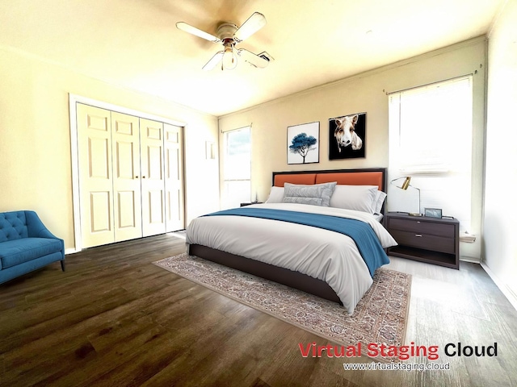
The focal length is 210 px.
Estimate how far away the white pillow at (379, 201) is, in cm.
317.2
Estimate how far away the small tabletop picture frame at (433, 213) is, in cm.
279.1
